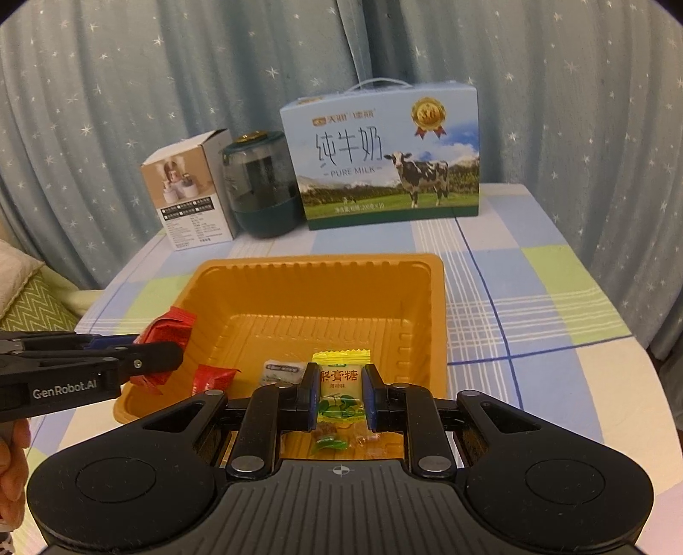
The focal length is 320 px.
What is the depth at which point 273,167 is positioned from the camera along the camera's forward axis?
0.444 m

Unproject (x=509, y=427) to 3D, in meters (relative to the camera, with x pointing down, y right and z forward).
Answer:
(0.036, 0.045, 0.073)

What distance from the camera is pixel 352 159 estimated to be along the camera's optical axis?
428mm

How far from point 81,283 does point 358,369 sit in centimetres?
140.2

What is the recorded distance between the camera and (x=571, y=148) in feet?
1.676

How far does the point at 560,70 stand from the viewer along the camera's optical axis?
1.327 ft

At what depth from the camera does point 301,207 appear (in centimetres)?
50.8

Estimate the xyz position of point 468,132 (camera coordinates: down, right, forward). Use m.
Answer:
(-0.227, 0.177, 0.378)

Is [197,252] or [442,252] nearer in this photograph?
[442,252]

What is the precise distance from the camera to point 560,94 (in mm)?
443

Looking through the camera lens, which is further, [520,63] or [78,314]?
[78,314]

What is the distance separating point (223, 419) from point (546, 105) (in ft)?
2.435

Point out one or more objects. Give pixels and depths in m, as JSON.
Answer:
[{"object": "yellow-green candy packet", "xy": [342, 384], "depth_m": 0.132}, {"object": "checked cloth", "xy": [534, 308], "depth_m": 0.306}, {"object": "red candy", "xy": [214, 378], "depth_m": 0.272}, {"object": "red packet", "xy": [169, 331], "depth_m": 0.186}, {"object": "pale wrapped snack", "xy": [280, 372], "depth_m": 0.280}]

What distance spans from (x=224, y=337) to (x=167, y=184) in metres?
0.310

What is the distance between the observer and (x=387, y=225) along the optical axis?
1.583ft

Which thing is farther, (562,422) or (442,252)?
(442,252)

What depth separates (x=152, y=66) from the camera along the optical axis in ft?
1.606

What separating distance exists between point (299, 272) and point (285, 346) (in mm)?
79
